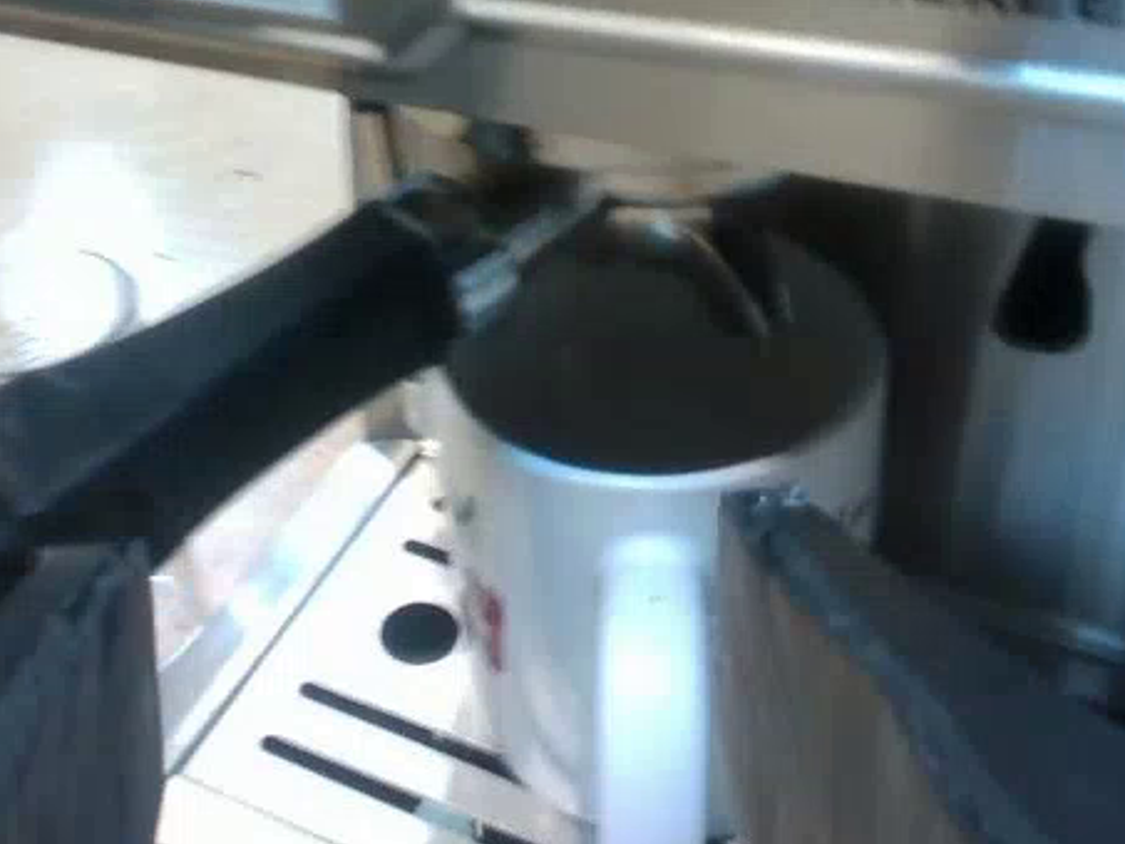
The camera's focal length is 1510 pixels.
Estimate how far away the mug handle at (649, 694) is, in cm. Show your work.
Real size: about 1.6 cm
Endpoints: (596, 694), (706, 696)
Size in pixels = sqrt((706 - 596)^2 + (696 - 694)^2) = 110 px
Distance from the camera = focal length * real size / size in pixels = 1510 * 1.6 / 110 = 22.0 cm
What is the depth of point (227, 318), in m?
0.204
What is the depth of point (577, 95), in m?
0.177
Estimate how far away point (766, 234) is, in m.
0.264
